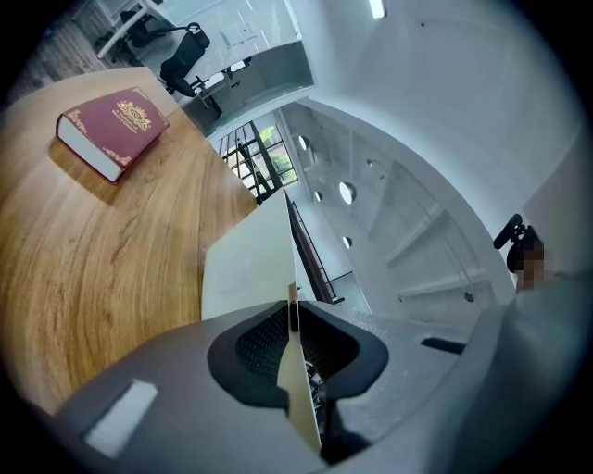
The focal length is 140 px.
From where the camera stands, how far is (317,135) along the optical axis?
194.01 inches

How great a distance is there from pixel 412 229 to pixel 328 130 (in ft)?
13.735

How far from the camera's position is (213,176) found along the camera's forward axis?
0.539m

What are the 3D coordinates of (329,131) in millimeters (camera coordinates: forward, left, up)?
(4188, -1203, 3588)

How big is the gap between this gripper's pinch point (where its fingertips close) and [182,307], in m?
0.271

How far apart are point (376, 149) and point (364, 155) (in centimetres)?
54.8

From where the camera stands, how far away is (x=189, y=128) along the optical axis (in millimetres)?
445

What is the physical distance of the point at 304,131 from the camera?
4.762 m

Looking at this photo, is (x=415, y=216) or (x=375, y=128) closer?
(x=375, y=128)

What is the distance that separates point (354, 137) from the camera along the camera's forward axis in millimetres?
3308

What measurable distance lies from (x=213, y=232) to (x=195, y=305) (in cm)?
24.0

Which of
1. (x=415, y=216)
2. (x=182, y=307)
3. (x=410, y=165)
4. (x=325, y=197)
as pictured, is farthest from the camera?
(x=325, y=197)

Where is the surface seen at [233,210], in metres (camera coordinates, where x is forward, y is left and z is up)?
(0.606, 0.285, 0.107)

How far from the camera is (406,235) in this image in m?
3.367

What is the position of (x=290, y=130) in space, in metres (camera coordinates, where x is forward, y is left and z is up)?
(4.657, 0.178, 3.969)

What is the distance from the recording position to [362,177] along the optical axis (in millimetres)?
4035

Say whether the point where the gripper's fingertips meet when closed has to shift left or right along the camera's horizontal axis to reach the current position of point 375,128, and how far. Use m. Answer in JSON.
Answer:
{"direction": "right", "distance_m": 0.820}

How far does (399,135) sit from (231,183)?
1.530 meters

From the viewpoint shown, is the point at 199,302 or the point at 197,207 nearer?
the point at 199,302

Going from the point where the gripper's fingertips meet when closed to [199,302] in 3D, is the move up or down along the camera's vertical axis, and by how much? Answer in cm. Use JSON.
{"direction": "down", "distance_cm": 10.1}

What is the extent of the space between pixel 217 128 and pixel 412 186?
163.47 inches

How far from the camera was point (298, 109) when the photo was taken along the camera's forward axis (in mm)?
4030

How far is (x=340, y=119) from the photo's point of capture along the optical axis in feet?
5.132

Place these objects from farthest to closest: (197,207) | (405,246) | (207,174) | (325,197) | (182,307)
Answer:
(325,197), (405,246), (207,174), (197,207), (182,307)

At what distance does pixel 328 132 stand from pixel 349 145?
3.875 feet

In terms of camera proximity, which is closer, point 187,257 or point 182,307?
point 182,307

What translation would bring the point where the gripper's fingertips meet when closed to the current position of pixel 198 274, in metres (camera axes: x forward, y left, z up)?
(0.183, 0.242, -0.046)
